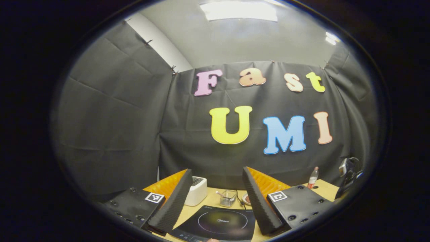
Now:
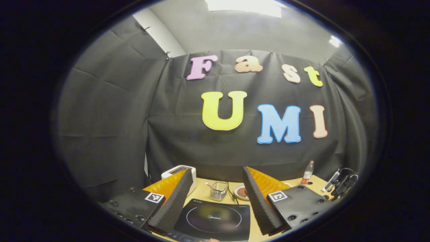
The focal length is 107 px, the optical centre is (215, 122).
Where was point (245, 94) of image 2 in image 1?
[250, 108]
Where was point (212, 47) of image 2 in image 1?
[216, 60]
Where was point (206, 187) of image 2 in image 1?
[216, 195]
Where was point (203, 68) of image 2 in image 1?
[209, 84]
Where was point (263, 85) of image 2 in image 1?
[267, 97]
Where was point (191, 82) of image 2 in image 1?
[199, 98]
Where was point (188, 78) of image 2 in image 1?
[195, 94]
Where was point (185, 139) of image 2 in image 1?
[196, 153]
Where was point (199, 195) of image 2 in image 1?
[210, 202]
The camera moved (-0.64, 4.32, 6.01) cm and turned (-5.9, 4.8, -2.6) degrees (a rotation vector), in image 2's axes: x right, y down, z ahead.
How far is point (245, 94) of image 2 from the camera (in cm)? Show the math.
In image 1: (250, 108)
Lens distortion: too large to triangulate
Depth ≈ 80.0 cm
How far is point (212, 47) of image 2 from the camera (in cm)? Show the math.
In image 1: (216, 60)
Lens distortion: too large to triangulate
Depth ≈ 224.6 cm
